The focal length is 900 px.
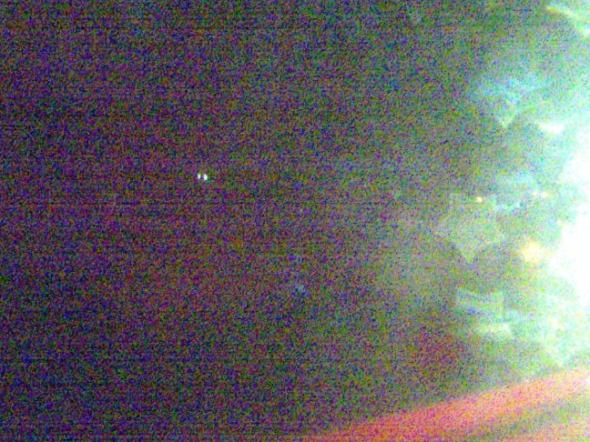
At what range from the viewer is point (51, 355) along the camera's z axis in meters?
26.7

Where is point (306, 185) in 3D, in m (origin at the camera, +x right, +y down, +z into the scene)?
(0.07, -0.24, 6.53)

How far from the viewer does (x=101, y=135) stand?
534 centimetres

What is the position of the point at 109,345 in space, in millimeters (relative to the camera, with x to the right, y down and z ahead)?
(-4499, 2891, 21454)

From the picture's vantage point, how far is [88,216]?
4.98 m

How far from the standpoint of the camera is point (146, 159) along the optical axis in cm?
594

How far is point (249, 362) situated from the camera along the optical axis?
84.0 ft

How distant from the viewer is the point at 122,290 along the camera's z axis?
5030 millimetres

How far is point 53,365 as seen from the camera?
1002 inches

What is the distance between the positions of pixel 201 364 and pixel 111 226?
20626mm

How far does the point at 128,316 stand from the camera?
17.4ft

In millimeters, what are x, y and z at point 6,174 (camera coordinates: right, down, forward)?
(-1718, -265, 5200)

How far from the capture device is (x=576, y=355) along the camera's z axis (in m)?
9.77
